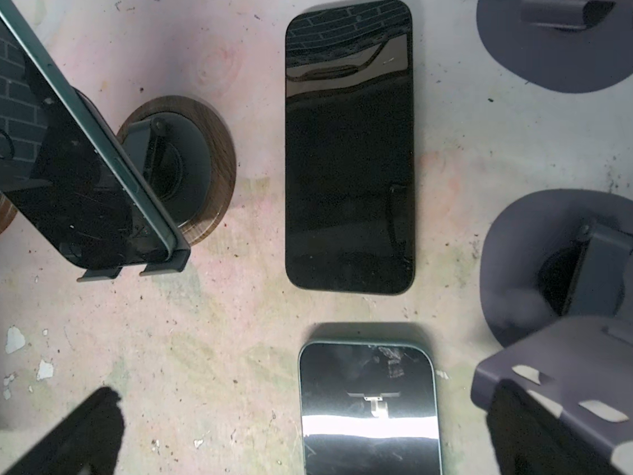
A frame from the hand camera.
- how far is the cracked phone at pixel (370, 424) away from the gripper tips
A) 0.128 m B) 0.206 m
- A
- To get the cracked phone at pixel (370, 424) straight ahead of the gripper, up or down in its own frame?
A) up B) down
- B
